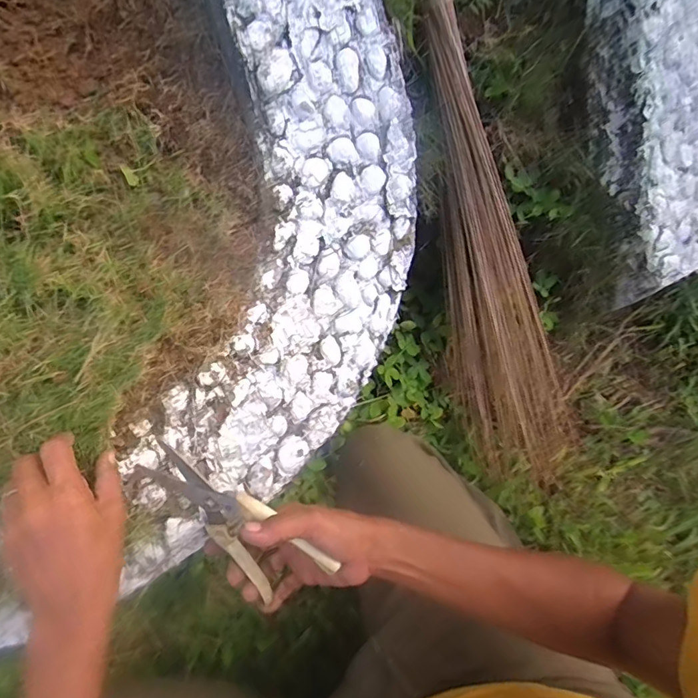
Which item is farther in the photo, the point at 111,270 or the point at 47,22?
the point at 47,22

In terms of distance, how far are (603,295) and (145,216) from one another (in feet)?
2.123

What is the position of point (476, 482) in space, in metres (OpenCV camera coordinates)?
(0.180, 0.190, 0.707)

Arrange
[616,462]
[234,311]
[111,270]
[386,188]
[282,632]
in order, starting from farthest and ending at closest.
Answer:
[616,462] > [282,632] > [386,188] > [234,311] > [111,270]

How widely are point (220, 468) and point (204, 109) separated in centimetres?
35.5

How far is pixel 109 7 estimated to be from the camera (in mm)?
452

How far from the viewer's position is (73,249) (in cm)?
40.9

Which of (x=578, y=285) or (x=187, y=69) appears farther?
(x=578, y=285)

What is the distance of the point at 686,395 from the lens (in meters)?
0.942

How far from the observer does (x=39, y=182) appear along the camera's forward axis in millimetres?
388

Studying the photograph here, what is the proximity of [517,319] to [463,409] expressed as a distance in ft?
0.483

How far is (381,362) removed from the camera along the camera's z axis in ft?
2.186

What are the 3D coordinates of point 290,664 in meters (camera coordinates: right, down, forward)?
(-0.078, 0.407, 0.623)

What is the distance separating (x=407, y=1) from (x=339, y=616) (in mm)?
731

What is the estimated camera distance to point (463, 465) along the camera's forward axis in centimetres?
70.8

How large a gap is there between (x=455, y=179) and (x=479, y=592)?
0.439 metres

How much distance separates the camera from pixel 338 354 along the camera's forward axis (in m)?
0.497

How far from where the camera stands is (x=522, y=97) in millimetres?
619

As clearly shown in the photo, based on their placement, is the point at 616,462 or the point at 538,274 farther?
the point at 616,462

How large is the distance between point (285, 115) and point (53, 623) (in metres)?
0.454

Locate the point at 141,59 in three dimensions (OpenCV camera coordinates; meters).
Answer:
(-0.208, -0.290, 0.456)

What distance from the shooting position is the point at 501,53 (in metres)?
0.579

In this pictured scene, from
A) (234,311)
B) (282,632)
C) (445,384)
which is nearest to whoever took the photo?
(234,311)
